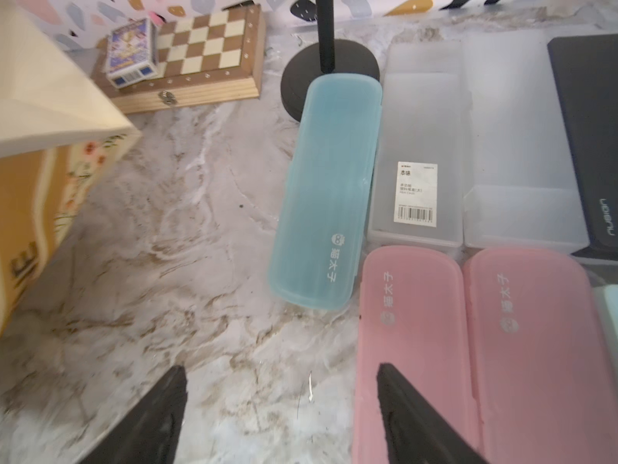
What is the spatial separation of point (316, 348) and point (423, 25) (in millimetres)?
377

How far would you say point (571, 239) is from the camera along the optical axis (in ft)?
0.692

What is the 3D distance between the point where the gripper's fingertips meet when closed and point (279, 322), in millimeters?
137

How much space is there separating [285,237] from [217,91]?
0.204 meters

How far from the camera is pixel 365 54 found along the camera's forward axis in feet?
1.002

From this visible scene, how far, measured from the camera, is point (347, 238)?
8.90 inches

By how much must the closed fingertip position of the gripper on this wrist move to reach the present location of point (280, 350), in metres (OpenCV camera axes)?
(-0.015, 0.044, 0.125)

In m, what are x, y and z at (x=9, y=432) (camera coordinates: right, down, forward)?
(-0.279, 0.174, 0.213)

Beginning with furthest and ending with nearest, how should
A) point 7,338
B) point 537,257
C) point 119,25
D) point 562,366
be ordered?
point 119,25, point 7,338, point 537,257, point 562,366

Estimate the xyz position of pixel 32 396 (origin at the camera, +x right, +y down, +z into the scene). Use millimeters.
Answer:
(-266, 148, 222)

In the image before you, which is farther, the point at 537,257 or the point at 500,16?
the point at 500,16

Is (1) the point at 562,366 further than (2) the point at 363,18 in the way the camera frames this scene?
No

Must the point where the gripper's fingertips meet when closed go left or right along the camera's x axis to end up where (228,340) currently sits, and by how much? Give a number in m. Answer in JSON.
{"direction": "left", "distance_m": 0.064}

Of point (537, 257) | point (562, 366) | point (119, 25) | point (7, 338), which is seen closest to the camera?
point (562, 366)

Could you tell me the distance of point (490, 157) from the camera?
0.236m

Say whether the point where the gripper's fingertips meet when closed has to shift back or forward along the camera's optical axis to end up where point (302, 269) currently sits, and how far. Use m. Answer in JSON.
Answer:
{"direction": "forward", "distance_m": 0.128}

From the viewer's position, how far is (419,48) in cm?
29.8

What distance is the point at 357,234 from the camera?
227 millimetres

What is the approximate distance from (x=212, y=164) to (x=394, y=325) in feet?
0.796

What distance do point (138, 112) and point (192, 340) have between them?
0.292 metres

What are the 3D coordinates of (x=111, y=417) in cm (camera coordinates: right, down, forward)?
(-17.4, 15.3, 21.2)

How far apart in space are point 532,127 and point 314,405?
0.920 ft

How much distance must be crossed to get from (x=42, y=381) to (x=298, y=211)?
0.292 m

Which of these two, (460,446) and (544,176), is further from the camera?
(544,176)

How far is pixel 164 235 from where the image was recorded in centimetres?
26.8

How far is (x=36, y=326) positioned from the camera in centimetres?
24.5

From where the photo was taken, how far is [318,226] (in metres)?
0.232
